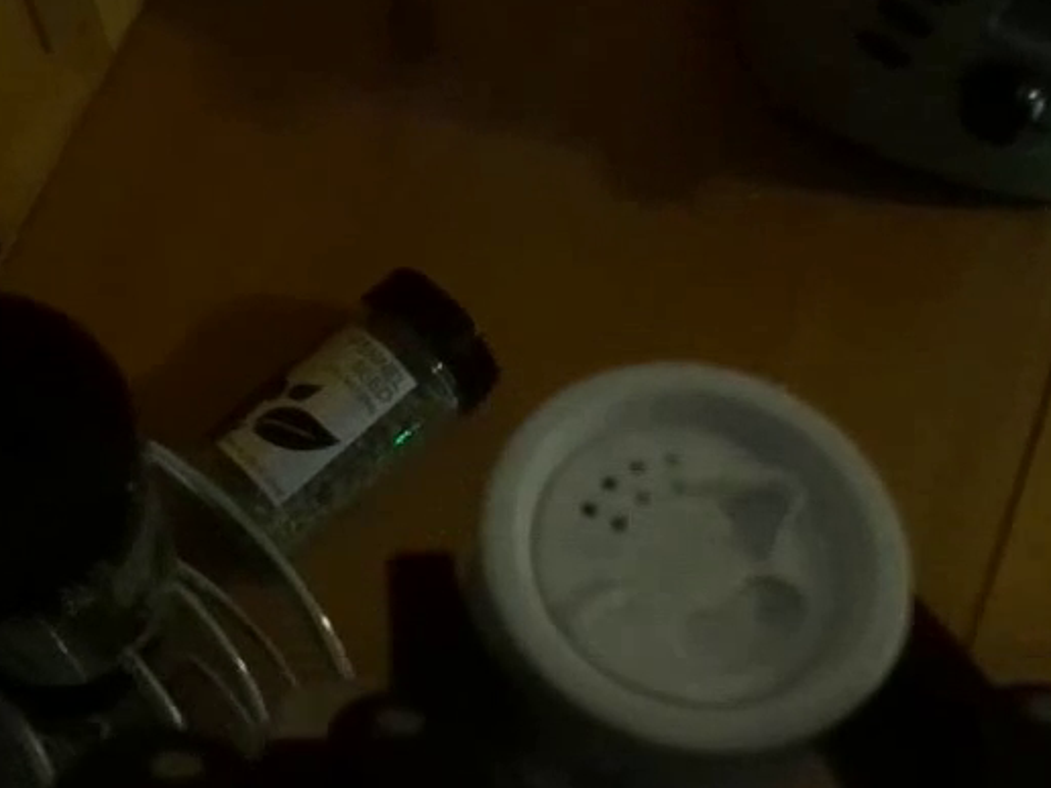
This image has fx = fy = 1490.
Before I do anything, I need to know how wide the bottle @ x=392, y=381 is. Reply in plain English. About 3.8 centimeters across.
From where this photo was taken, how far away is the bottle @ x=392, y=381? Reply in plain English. 40.4 centimeters.
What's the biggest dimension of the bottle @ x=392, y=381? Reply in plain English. Roughly 8.3 centimeters at its longest.
